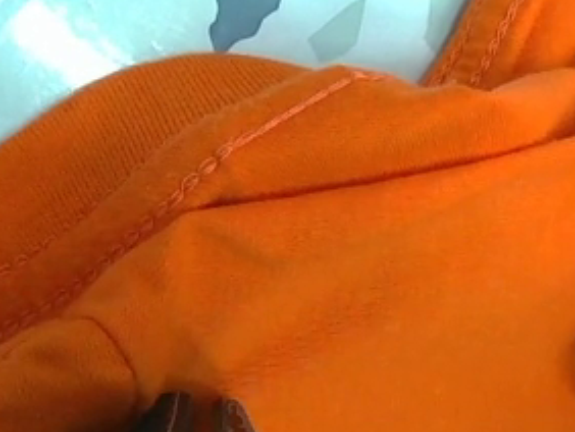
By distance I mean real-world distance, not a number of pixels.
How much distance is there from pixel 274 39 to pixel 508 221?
0.054 m

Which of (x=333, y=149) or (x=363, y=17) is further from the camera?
(x=363, y=17)

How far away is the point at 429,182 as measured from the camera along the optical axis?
0.455 ft

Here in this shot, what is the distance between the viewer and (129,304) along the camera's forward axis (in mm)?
121

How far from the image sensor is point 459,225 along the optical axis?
5.69 inches

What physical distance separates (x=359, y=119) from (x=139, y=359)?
0.052 m

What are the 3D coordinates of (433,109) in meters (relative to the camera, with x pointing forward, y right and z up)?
(0.135, 0.024, 0.018)

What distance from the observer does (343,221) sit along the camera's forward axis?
13.4cm

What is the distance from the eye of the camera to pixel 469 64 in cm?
16.0

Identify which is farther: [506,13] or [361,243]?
[506,13]

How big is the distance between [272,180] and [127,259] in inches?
1.06

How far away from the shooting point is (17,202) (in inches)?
5.06

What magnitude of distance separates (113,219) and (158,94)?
23mm

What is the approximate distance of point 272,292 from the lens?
0.133 m

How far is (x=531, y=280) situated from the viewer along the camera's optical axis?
6.31 inches

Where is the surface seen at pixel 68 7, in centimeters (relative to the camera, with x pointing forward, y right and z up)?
(13.0, -3.6, 3.4)

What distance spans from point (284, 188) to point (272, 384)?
0.037m

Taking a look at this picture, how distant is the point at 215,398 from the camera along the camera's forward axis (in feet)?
0.451

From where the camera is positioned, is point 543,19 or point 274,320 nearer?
point 274,320

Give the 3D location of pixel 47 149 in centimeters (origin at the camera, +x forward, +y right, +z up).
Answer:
(13.0, -3.9, 1.1)

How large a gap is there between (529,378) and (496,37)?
0.244ft
